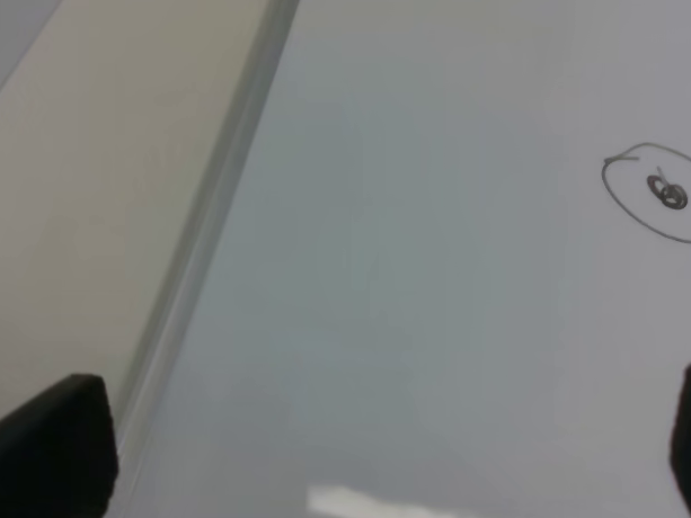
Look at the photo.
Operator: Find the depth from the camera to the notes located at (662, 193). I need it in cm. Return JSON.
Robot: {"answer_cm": 44.3}
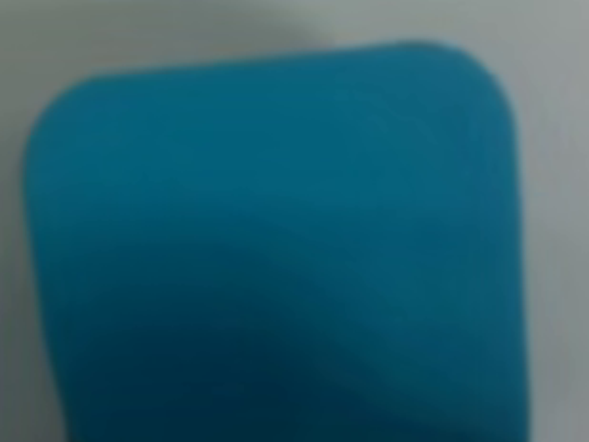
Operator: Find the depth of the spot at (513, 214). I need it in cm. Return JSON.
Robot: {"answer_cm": 11.2}
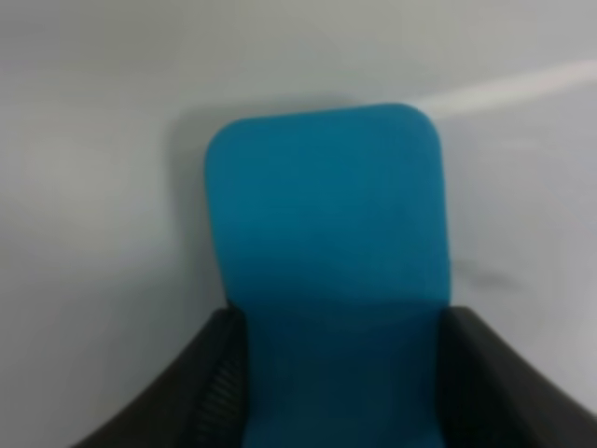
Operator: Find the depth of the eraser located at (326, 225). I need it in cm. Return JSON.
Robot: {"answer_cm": 11.2}
